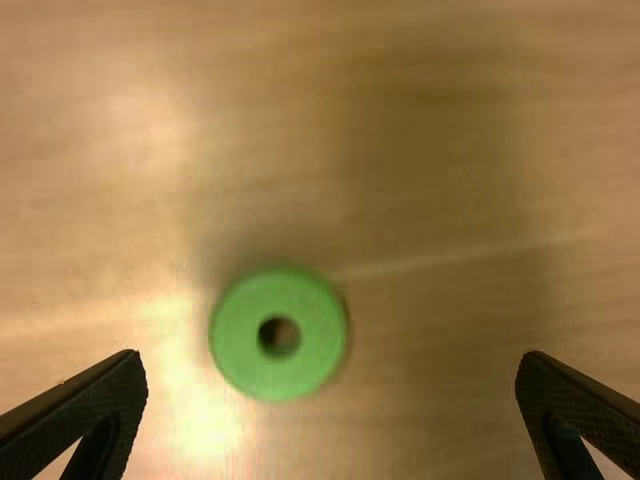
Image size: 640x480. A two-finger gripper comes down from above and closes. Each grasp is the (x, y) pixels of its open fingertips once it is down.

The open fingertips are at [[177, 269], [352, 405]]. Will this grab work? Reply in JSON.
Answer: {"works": true}

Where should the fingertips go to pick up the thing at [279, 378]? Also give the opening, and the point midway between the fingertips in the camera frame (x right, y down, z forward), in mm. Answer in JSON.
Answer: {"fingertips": [[189, 322], [364, 330]], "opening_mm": 69, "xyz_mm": [-18, 35, 155]}

